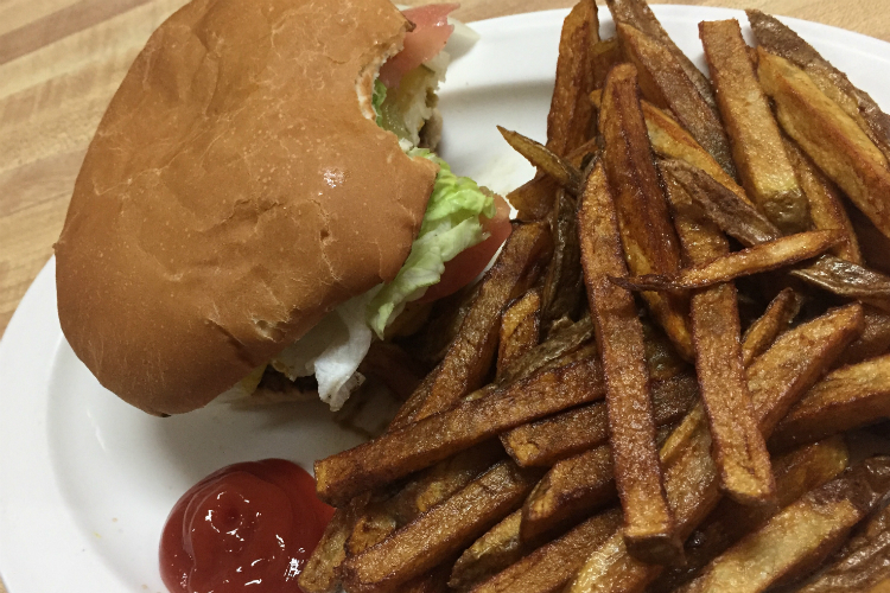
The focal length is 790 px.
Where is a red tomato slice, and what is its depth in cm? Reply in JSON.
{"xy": [474, 255], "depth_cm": 23.4}
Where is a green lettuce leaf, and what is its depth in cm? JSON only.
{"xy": [434, 241], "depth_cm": 21.4}
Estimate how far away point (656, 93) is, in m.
0.214
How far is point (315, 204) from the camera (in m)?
0.193
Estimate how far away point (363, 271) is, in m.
0.197
